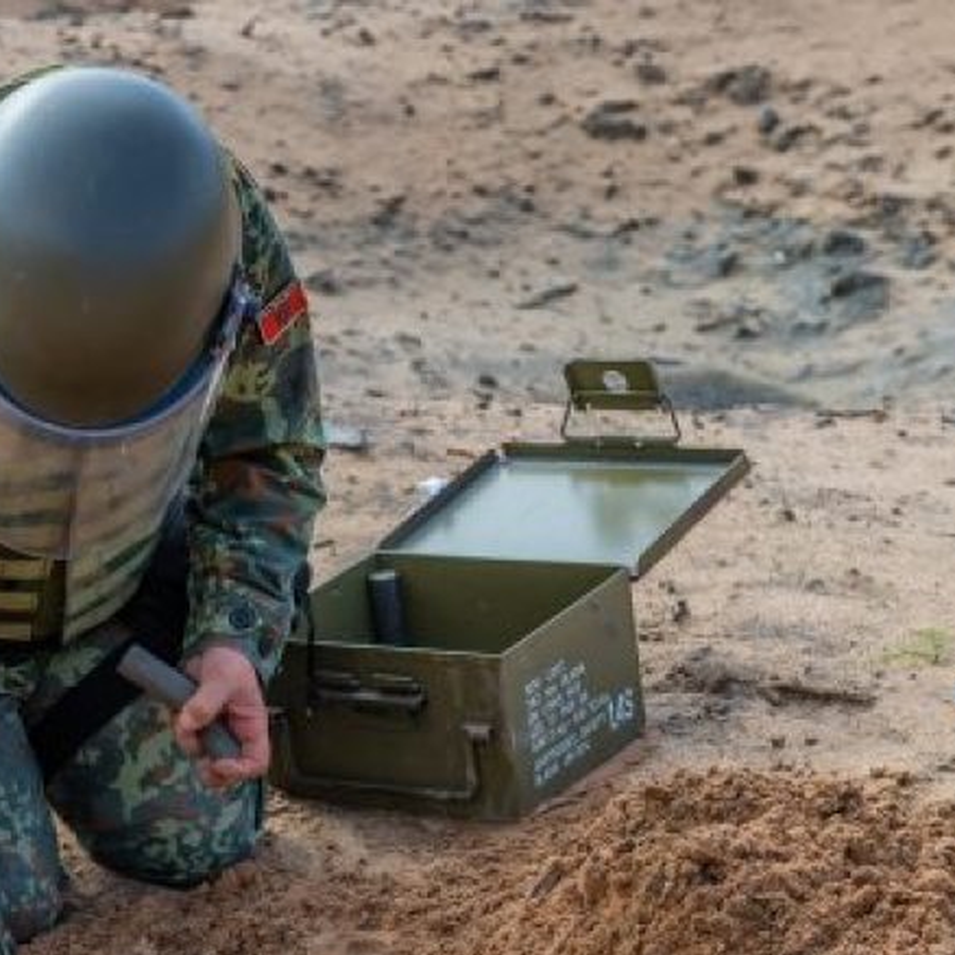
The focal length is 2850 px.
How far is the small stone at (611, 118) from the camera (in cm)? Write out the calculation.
Opposite edges: (580, 127), (648, 125)
Physical span ≈ 21.8 cm
Span in pixels = √((648 − 580)² + (127 − 125)²) = 68 px
Distance = focal length × physical span ÷ span in pixels = 2850 × 21.8 ÷ 68 = 913.7 cm
